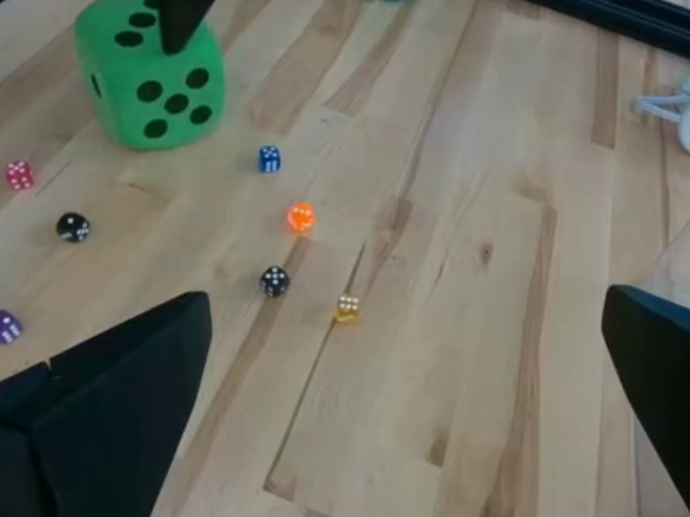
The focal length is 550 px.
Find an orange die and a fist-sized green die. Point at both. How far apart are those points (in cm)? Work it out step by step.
Orange die: at (301, 214), depth ≈ 37.0 cm
Fist-sized green die: at (156, 89), depth ≈ 34.6 cm
Gap in the image plane ≈ 11.9 cm
Depth gap = 37.0 - 34.6 = 2.4 cm
Distance = √(gap in the image plane² + depth gap²) = √(11.9² + 2.4²) = 12.1 cm
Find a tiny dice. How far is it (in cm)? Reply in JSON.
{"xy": [19, 170], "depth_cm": 34.8}
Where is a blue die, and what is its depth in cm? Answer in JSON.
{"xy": [267, 153], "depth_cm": 39.5}
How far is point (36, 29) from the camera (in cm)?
44.2
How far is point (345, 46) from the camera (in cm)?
50.7
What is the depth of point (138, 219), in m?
0.357
